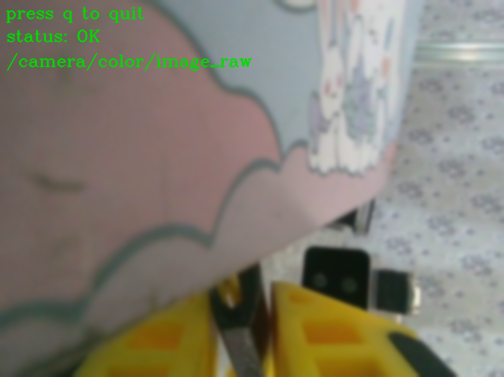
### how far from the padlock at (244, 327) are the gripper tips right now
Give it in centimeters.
2.6 cm.

